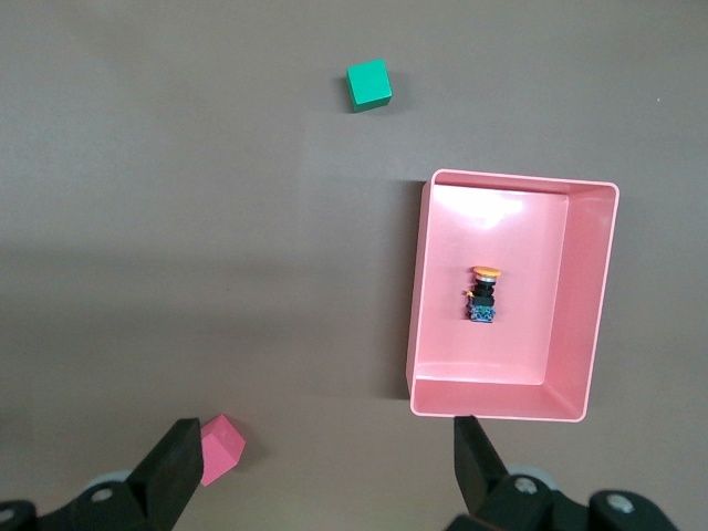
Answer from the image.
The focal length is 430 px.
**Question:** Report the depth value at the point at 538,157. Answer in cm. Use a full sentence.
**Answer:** The point at 538,157 lies at roughly 62.6 centimeters from the camera.

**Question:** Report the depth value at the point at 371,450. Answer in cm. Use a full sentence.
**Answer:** The point at 371,450 lies at roughly 68.1 centimeters from the camera.

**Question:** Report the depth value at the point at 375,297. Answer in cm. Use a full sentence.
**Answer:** The point at 375,297 lies at roughly 64.7 centimeters from the camera.

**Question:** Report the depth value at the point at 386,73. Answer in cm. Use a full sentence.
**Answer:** The point at 386,73 lies at roughly 55.7 centimeters from the camera.

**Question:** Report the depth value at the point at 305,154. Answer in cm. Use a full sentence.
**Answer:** The point at 305,154 lies at roughly 61.4 centimeters from the camera.

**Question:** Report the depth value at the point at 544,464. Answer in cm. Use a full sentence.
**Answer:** The point at 544,464 lies at roughly 69.6 centimeters from the camera.

